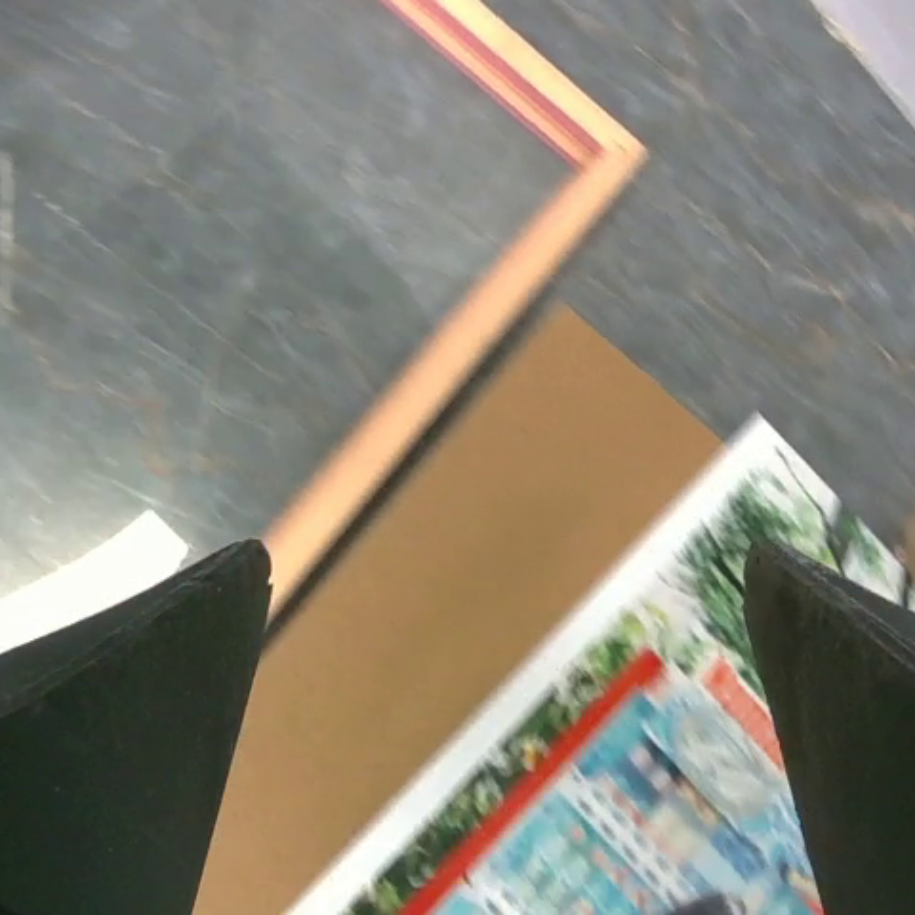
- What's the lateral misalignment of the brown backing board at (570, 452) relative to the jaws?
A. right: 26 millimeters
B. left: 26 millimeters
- A
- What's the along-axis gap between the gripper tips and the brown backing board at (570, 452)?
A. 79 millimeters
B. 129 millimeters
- B
